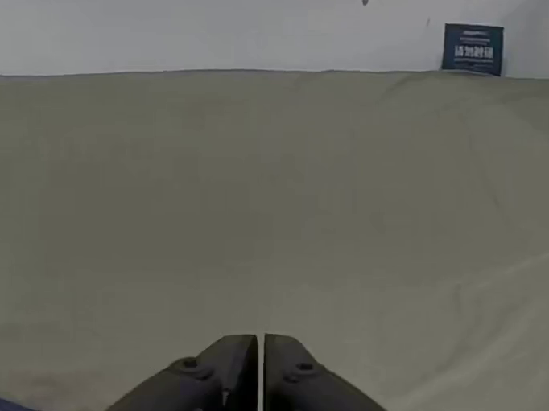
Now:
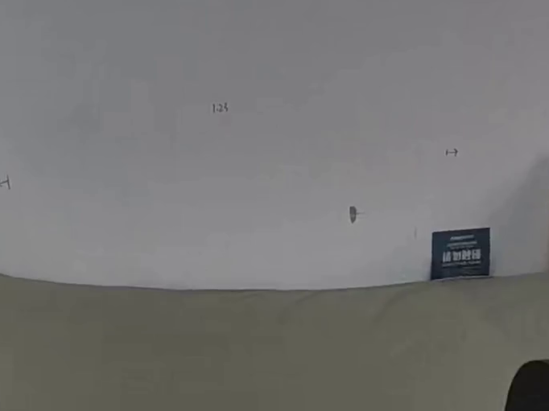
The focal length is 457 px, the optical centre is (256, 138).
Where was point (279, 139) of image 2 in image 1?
out of view
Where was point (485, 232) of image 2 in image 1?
[498, 31]
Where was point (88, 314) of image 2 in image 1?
[90, 92]
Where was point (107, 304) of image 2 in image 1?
[110, 84]
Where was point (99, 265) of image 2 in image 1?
[102, 53]
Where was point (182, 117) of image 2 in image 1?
out of view
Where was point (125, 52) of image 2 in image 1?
out of view
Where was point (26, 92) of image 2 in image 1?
out of view
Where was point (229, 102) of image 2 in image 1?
out of view
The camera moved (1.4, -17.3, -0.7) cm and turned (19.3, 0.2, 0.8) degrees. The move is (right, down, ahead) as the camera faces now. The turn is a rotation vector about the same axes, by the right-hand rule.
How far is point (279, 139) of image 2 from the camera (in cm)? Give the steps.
Match in image 1: out of view, so can't triangulate
Estimated depth ≈ 115.3 cm
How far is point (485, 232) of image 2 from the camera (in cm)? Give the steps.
Match in image 1: (498, 31)
Lens distortion: too large to triangulate
Estimated depth ≈ 114.8 cm
